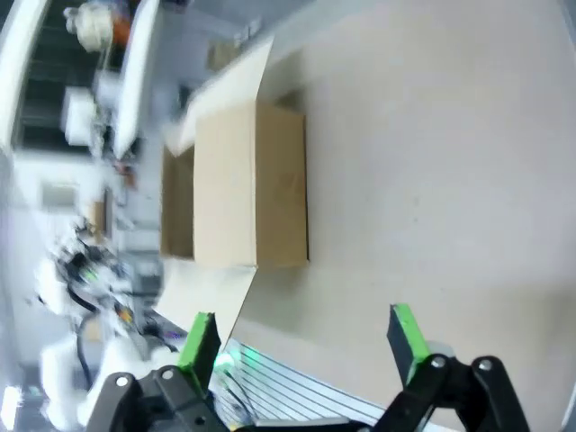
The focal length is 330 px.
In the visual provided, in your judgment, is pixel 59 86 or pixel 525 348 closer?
pixel 525 348

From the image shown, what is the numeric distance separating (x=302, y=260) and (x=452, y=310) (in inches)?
9.72

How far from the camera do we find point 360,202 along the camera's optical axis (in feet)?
1.439

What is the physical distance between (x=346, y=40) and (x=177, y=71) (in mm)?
3904

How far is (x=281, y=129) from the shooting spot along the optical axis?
0.492 m

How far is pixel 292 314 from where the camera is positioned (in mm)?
549

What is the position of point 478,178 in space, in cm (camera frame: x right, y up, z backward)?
(20.6, 5.0, -31.0)

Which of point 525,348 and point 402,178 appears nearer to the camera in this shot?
point 525,348

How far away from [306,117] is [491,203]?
1.096 feet

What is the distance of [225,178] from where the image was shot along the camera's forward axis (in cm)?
48.1

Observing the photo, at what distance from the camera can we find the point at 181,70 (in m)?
3.549

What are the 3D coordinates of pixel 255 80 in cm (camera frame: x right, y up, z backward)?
(-5.6, 23.5, -49.2)

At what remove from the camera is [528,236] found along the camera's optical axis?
0.266 meters

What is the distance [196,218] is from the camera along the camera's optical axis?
511mm

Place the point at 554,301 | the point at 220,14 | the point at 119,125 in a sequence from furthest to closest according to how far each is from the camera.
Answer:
the point at 220,14 → the point at 119,125 → the point at 554,301

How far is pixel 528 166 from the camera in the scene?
26.4 cm

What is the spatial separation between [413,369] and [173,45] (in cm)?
492.4

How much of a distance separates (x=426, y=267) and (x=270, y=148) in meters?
0.278

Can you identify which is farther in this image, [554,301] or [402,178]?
[402,178]

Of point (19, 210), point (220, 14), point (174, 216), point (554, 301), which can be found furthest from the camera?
point (19, 210)

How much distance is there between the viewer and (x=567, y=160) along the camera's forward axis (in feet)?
0.756

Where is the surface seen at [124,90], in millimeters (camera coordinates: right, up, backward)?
(-1164, 949, -1954)

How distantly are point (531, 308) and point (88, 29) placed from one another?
614.8 centimetres
